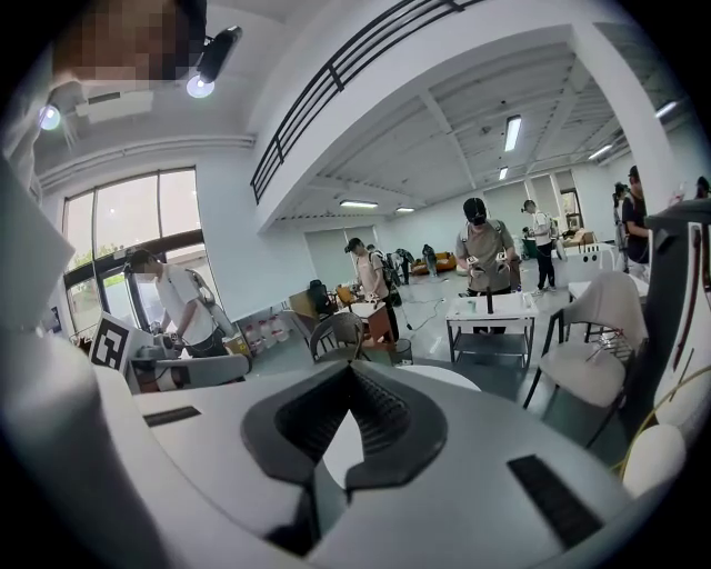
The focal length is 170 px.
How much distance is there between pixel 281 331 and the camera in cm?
322.3

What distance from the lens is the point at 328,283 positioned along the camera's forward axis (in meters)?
4.85

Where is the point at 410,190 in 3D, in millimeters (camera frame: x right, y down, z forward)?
(1572, -2433, 4104)

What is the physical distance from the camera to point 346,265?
5.38m

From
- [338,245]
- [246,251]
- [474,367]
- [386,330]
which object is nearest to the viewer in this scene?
[474,367]

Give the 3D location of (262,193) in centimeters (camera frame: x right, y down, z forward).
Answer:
(-190.9, -184.5, 310.9)

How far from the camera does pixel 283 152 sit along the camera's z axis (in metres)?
2.37

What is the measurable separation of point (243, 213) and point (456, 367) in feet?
15.30

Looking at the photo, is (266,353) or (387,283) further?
(266,353)

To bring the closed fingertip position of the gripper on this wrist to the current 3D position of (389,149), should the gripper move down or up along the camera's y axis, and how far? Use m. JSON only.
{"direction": "up", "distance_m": 2.038}

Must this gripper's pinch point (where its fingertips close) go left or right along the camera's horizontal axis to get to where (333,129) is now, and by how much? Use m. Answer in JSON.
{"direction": "left", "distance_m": 0.184}

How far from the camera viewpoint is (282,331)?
127.49 inches

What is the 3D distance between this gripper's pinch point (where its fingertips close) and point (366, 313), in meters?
1.93

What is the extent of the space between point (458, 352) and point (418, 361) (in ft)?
1.61

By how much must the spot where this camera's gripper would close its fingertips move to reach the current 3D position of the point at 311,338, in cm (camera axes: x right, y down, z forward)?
(-36.9, 48.3, 137.7)

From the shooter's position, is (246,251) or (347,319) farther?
(246,251)

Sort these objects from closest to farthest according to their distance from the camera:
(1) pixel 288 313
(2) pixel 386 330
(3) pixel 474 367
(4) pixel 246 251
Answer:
(3) pixel 474 367 < (1) pixel 288 313 < (2) pixel 386 330 < (4) pixel 246 251

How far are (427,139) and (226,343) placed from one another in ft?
14.92

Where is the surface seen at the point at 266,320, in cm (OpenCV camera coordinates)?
(-172.9, 80.7, 311.0)

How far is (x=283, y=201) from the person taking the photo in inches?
97.31

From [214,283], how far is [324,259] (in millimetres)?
2908

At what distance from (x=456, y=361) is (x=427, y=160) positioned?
129.65 inches

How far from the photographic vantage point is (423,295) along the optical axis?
4.12 m

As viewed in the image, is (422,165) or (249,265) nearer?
(422,165)

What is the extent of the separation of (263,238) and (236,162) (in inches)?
83.51

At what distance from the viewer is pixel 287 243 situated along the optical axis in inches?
160.55

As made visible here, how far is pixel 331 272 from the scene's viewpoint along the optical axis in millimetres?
4972
